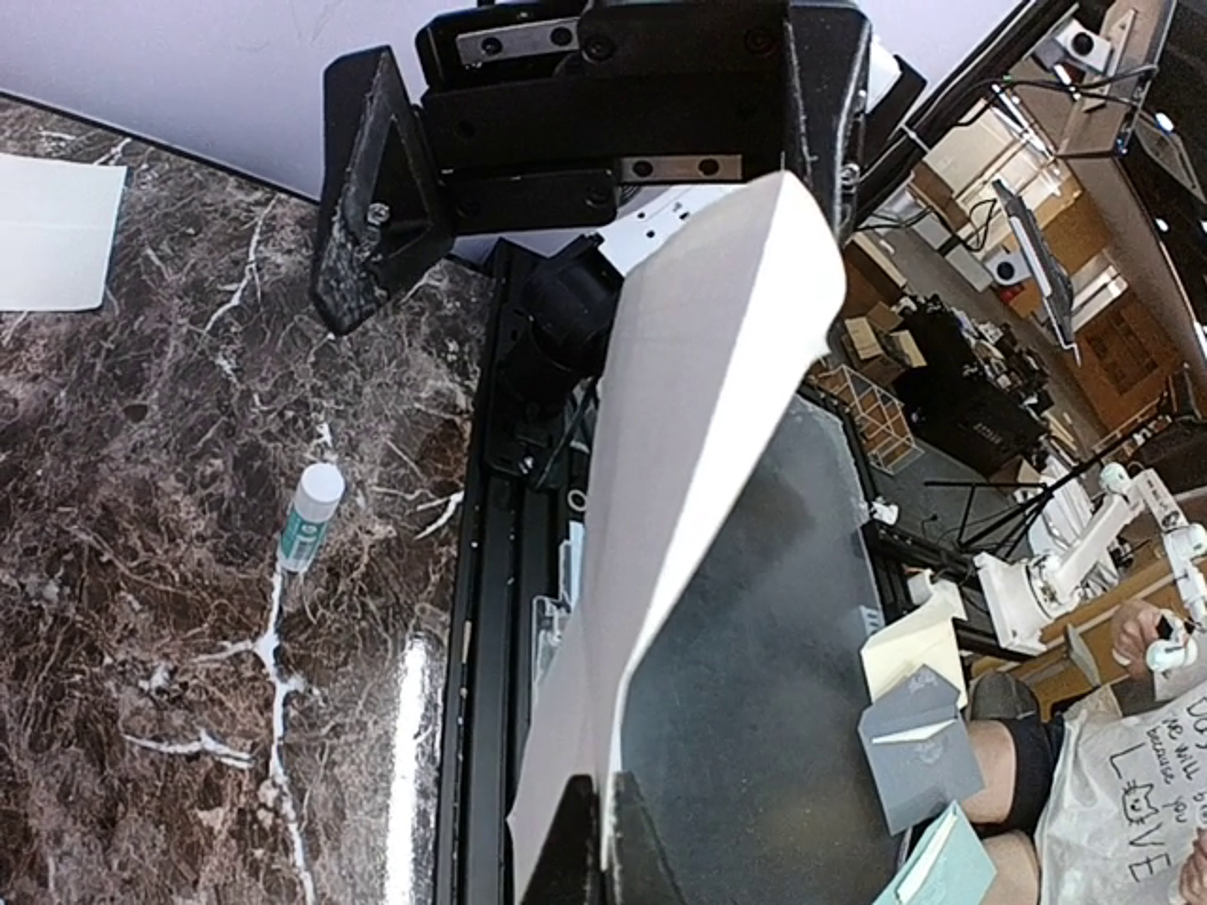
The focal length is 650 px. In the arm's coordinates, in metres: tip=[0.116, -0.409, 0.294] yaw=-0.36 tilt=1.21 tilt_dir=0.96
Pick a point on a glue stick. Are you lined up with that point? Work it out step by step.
Glue stick: pixel (321, 489)
Spot straight below the gripper: (314, 859)
Offset right in the picture ≈ -0.044 m
Offset up in the picture ≈ 0.169 m
Picture right, in the arm's axes = (cos(yaw), sin(yaw)) = (cos(-0.36), sin(-0.36)) = (0.936, -0.352)
Picture up, in the arm's axes = (-sin(yaw), cos(yaw)) = (0.352, 0.936)
Move = offset right × picture right + offset up × picture up = -0.044 × (0.936, -0.352) + 0.169 × (0.352, 0.936) = (0.018, 0.174) m
New position = tip + move = (0.116, -0.409) + (0.018, 0.174) = (0.134, -0.235) m
Distance to move = √(0.018² + 0.174²) = 0.175 m
Lined up (within 0.02 m)? 0.175 ≥ 0.02, so no
